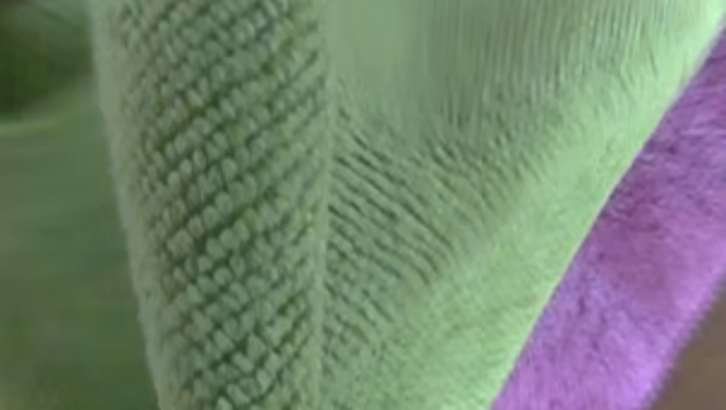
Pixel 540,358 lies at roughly 19.5 cm from the camera.
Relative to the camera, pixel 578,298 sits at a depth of 19.7 cm.
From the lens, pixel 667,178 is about 19.0 cm away.
